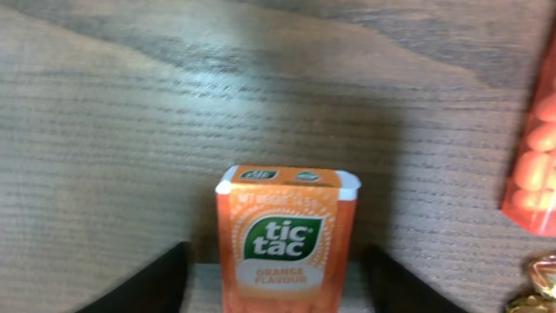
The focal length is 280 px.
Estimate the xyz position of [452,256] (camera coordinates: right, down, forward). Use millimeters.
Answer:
(62, 34, 95)

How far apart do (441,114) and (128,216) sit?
10.5cm

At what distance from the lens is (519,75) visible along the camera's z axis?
78 millimetres

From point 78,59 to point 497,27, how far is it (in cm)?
11.8

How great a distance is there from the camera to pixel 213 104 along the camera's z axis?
0.277 feet

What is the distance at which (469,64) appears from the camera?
78mm

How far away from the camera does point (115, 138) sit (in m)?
0.088

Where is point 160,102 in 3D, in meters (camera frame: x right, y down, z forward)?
(-0.034, -0.017, 0.085)

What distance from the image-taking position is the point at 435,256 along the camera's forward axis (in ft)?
0.314

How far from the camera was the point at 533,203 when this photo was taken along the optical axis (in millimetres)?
84

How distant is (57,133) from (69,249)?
4.3cm

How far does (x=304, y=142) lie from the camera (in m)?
0.087

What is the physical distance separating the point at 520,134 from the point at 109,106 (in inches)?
4.89

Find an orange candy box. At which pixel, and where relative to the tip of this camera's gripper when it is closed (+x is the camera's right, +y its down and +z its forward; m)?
(285,243), offset (0.003, -0.013, -0.022)

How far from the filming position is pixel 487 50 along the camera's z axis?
0.251 ft
